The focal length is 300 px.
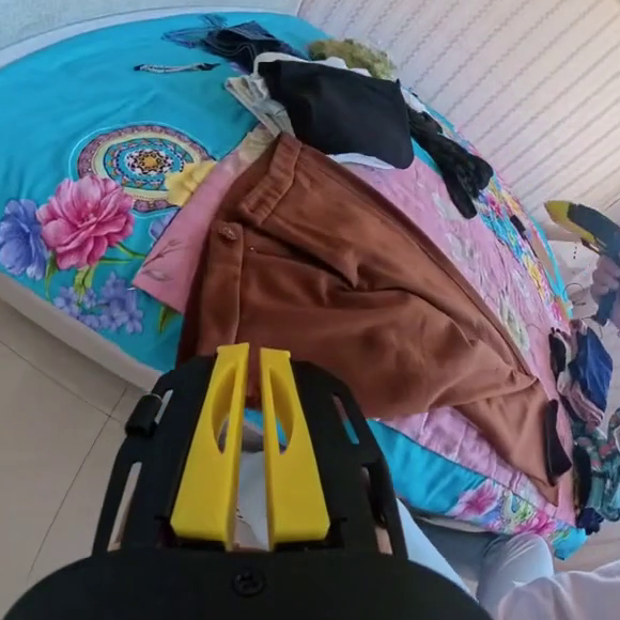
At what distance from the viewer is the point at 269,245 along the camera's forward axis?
0.329 m

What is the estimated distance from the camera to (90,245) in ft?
0.826

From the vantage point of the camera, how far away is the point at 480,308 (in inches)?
21.82

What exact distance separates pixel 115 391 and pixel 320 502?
72.4 cm

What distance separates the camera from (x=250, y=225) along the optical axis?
0.326 meters

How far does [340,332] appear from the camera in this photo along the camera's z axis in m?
0.326

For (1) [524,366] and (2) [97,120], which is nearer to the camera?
(2) [97,120]

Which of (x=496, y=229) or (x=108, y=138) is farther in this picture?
(x=496, y=229)

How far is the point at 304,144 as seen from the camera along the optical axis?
41.9cm

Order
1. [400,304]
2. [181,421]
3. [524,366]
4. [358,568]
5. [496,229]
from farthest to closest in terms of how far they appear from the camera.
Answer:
1. [496,229]
2. [524,366]
3. [400,304]
4. [181,421]
5. [358,568]

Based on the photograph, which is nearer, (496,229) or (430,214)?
(430,214)

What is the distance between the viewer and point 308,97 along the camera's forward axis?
39.5 centimetres

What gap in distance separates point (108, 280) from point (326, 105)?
393 mm

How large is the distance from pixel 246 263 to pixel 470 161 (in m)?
1.009

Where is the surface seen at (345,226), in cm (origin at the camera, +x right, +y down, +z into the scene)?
(4.9, -11.1, 39.5)

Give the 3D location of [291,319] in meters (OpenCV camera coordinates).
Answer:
(-0.019, 0.009, 0.307)

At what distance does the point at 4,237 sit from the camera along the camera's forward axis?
218 mm

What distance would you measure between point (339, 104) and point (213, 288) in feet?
1.225

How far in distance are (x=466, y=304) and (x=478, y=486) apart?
0.320 metres

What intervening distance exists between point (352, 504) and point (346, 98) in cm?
55.7

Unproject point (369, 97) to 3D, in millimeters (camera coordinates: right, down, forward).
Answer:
(121, -390, 485)

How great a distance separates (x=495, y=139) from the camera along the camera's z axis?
4.972ft

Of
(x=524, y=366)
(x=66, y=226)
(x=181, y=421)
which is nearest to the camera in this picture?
(x=181, y=421)
